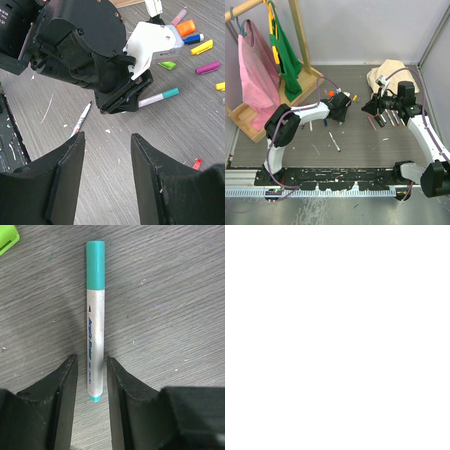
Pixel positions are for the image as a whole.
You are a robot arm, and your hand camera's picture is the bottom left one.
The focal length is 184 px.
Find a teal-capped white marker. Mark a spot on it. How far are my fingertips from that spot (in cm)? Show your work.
Where the fingertips would meet: pixel (91, 359), depth ~ 14.9 cm
Teal-capped white marker: pixel (95, 319), depth ~ 13.0 cm
Ahead = object depth - fingertip depth = 13.0 - 14.9 = -1.9 cm
Right of the fingertips ~ 0.3 cm
Down from the fingertips ~ -3.0 cm
Distance = sqrt(ahead**2 + right**2 + down**2) = sqrt((-1.9)**2 + 0.3**2 + (-3.0)**2) = 3.6 cm
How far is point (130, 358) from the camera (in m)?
0.157
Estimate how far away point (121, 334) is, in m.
0.148
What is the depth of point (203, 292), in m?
0.143
